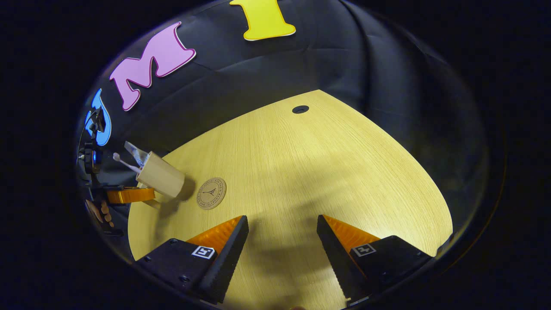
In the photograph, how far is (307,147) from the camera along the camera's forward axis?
28.4 centimetres

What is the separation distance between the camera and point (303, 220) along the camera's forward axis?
0.186m

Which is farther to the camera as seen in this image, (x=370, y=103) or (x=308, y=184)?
(x=370, y=103)

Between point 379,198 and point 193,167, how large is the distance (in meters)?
0.472

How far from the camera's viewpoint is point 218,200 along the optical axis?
261 millimetres

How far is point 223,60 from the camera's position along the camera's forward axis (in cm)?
29.1

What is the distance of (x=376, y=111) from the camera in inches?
15.75

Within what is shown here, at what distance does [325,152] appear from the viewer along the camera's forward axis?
26.1 cm

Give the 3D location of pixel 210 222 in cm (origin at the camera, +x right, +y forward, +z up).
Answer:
(-13.3, 22.7, -14.6)

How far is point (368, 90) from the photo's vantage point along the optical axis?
1.255 ft

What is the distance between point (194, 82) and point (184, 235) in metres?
0.490

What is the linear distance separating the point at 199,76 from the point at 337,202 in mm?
511

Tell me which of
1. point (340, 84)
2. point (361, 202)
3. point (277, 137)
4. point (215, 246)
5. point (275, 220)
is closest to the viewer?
point (215, 246)

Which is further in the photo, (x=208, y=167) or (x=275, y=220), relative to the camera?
(x=208, y=167)

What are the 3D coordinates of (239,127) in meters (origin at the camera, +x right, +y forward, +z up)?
(-0.125, 0.445, 0.121)

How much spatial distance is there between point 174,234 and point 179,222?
0.044 m

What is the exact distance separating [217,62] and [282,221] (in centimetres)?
49.2

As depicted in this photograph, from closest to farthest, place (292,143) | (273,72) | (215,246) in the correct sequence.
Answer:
1. (215,246)
2. (292,143)
3. (273,72)

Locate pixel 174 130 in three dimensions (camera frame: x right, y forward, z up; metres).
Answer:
(-0.420, 0.447, 0.134)

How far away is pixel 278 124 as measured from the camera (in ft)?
1.250

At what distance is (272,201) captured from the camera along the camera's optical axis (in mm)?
225

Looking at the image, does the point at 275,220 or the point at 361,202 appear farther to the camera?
the point at 275,220

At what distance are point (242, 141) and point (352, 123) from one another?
29.9 centimetres
